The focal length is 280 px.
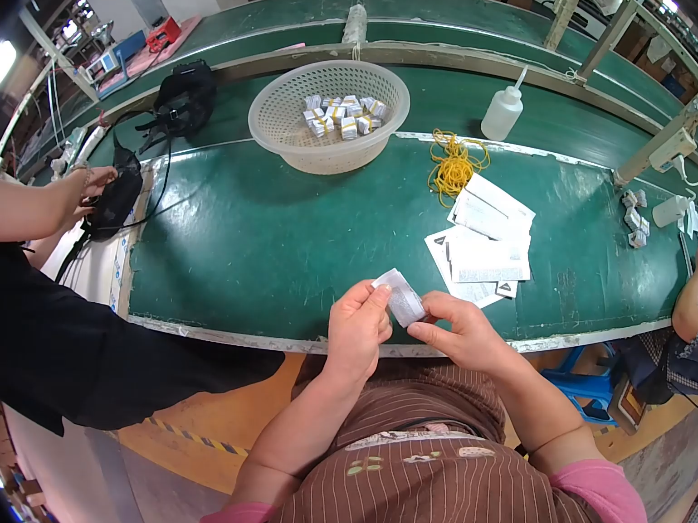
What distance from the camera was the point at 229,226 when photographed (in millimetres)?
492

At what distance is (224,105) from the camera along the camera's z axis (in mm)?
571

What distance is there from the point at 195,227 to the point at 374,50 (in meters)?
0.56

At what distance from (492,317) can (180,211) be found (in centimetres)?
63.7

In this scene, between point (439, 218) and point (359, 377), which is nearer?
point (359, 377)

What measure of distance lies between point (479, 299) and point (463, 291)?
0.03 metres

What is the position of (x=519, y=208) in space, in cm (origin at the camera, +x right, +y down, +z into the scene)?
(31.4, -10.1, 44.4)

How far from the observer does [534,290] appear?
413mm

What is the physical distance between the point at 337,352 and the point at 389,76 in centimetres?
47.6

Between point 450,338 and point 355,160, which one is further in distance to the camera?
point 355,160

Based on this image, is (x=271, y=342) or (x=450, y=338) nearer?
(x=450, y=338)

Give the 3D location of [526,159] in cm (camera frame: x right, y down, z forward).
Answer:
(37.1, -22.0, 47.7)

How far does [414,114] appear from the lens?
54.6cm

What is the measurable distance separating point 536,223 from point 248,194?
55.6 cm

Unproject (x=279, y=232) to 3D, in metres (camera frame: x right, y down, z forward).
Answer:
(-0.122, -0.051, 0.478)

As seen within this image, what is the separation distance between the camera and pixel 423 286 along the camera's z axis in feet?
1.43

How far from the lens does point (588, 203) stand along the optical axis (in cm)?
44.0

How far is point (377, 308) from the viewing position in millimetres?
299

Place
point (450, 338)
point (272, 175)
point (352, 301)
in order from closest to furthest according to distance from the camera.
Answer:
point (450, 338) → point (352, 301) → point (272, 175)

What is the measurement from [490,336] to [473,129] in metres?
0.46

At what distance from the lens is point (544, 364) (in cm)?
102.2

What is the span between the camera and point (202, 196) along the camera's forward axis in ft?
1.69

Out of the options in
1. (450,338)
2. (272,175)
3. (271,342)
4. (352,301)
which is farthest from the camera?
(272,175)
